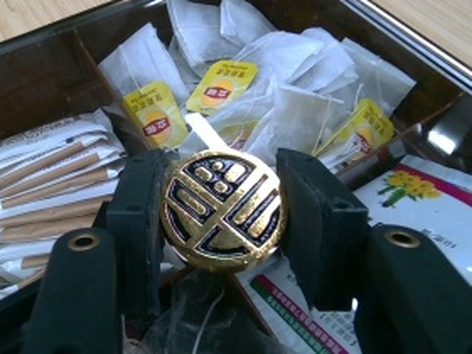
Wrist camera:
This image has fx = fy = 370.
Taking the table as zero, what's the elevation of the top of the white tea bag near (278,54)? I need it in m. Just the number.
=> 0.057
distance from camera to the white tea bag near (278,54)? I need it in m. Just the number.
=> 0.170
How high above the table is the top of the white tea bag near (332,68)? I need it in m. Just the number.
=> 0.055
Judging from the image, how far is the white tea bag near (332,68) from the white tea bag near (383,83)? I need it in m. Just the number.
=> 0.026
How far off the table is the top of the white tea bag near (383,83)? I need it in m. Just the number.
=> 0.051
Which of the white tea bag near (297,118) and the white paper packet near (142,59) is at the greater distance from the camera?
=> white paper packet
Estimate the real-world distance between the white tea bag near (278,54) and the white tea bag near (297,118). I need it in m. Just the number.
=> 0.035
